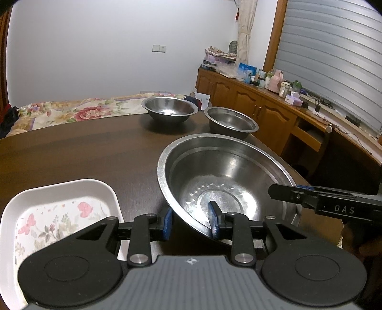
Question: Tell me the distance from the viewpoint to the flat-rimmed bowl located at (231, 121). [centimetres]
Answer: Roughly 44.2 cm.

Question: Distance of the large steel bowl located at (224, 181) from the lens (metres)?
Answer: Roughly 0.256 m.

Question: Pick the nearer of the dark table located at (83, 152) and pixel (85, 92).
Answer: The dark table located at (83, 152).

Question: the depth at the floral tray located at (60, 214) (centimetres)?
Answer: Roughly 15.1 cm.

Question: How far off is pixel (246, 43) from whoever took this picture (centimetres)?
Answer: Roughly 173.9 cm.

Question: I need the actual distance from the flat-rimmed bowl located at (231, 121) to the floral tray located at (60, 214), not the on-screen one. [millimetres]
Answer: Roughly 418 mm.

